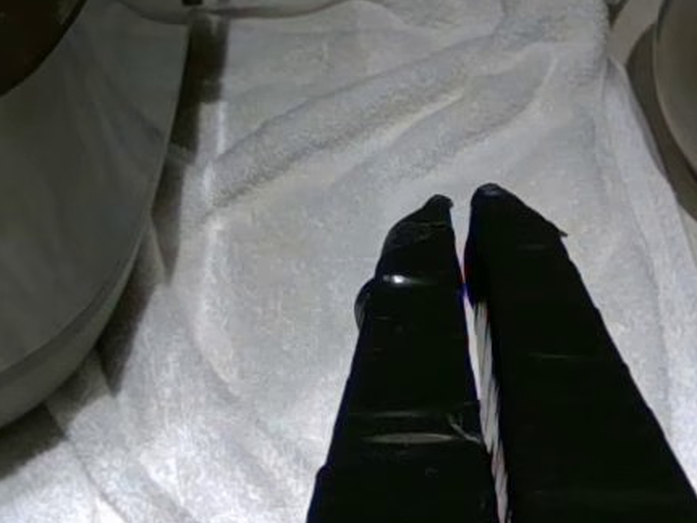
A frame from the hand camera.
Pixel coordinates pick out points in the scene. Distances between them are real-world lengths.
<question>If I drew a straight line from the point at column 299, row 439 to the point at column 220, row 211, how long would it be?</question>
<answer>125 mm.</answer>
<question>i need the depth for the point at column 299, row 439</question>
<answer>371 mm.</answer>
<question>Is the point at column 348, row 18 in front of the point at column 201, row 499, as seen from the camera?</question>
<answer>Nope.</answer>
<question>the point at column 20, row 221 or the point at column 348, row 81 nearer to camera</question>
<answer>The point at column 20, row 221.</answer>
